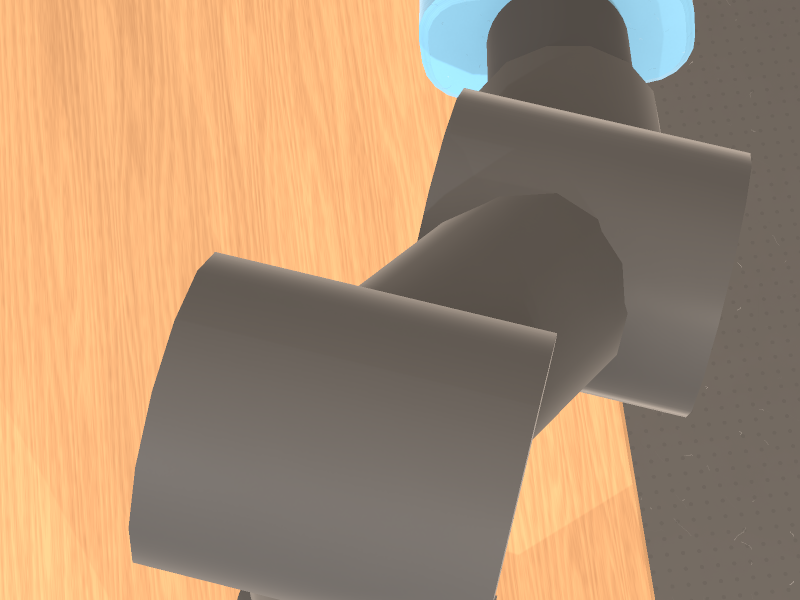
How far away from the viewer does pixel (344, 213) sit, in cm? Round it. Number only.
97
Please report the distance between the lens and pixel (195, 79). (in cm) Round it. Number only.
99
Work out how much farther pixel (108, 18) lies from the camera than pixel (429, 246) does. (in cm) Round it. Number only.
46
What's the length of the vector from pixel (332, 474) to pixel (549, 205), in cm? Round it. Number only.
14
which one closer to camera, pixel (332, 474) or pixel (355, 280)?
pixel (332, 474)
